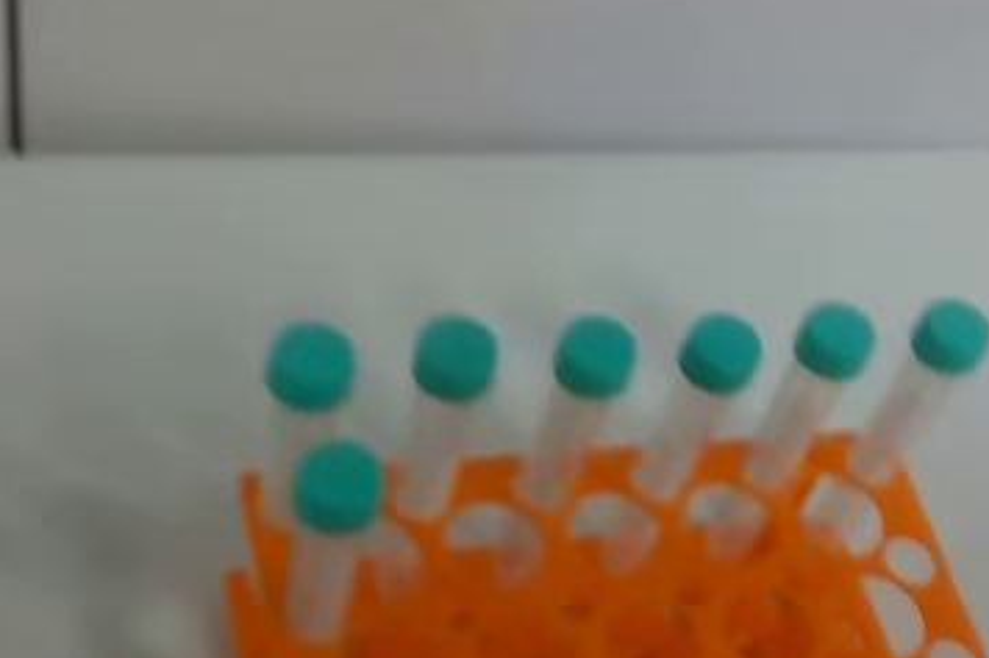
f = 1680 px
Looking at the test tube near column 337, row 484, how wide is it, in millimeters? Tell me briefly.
The real width of the test tube near column 337, row 484 is roughly 16 mm.
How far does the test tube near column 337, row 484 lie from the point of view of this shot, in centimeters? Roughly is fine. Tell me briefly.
Looking through the camera, the test tube near column 337, row 484 is about 39 cm away.
